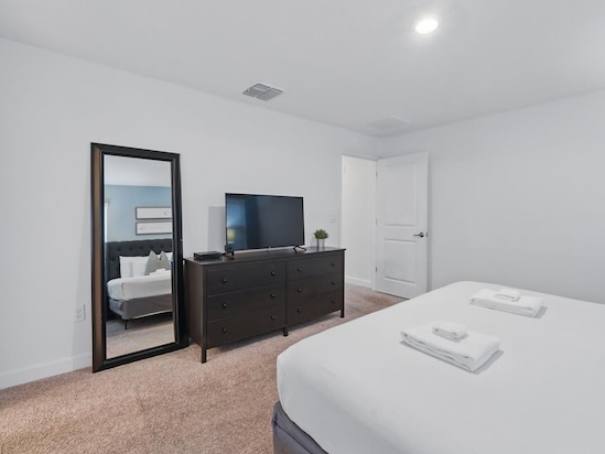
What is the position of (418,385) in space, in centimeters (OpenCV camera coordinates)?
(42, 57, 110)

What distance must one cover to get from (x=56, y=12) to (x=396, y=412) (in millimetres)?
2853

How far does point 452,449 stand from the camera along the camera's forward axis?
82 cm

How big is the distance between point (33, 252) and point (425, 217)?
4.22 m

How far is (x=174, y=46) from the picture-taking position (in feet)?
7.58

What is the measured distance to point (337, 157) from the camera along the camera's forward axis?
171 inches

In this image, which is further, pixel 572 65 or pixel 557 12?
pixel 572 65

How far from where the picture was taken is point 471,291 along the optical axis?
2334mm

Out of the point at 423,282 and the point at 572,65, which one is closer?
the point at 572,65

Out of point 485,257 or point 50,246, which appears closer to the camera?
point 50,246

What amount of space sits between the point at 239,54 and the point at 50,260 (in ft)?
7.14

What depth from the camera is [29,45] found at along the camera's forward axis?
2338mm

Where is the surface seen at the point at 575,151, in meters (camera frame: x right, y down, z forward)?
(2.85, -0.78, 3.11)

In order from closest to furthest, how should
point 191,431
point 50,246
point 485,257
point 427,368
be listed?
point 427,368 < point 191,431 < point 50,246 < point 485,257

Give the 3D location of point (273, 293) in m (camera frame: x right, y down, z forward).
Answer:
(-0.28, 0.66, 3.05)

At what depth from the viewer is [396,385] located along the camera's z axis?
1099 millimetres

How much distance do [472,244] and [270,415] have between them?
128 inches

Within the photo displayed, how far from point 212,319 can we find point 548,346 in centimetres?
231

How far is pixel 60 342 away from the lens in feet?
8.12

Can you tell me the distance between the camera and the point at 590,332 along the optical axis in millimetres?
1543

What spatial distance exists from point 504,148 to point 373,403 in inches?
147

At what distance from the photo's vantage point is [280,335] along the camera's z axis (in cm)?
318

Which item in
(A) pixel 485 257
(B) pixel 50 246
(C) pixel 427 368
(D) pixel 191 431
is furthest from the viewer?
(A) pixel 485 257
